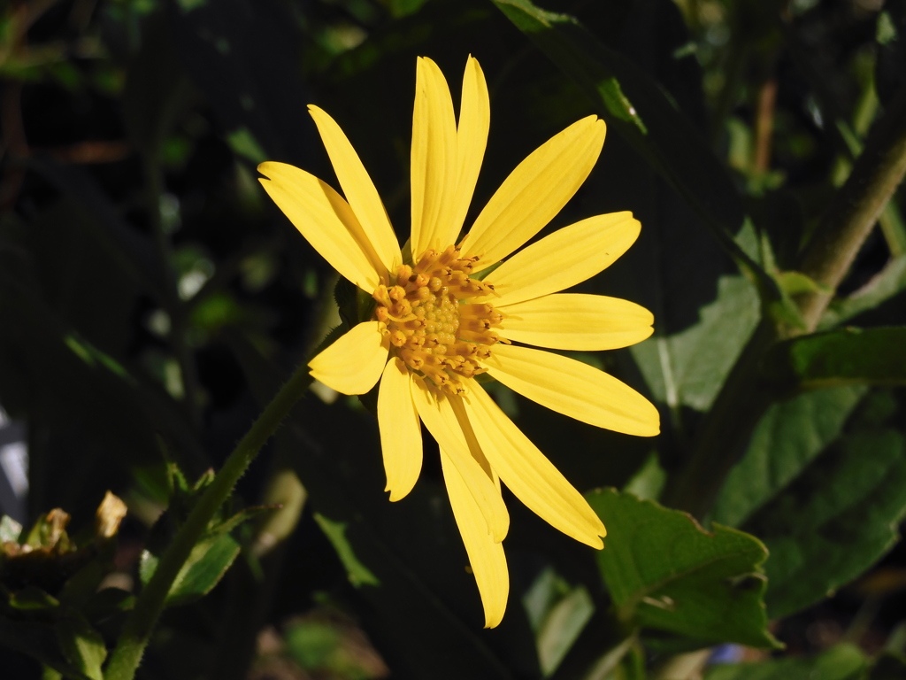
> how long is the yellow petal at (433, 160) actually, not in the image
(A) 1.2 cm
(B) 2.3 cm
(C) 4.5 cm
(D) 0.6 cm
(B) 2.3 cm
> Edge to edge, how wide is the yellow petal at (433, 160)?
0.5 cm
> How about the flower center, does it exceed 3 cm across?
(A) Yes
(B) No
(B) No
